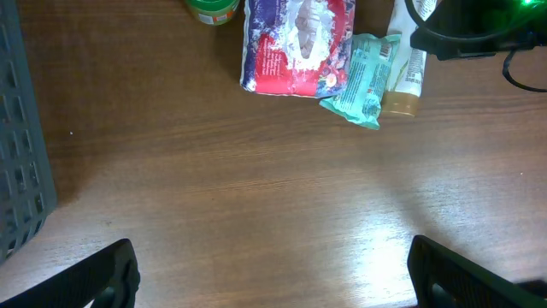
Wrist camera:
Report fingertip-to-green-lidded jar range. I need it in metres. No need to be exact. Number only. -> 0.28
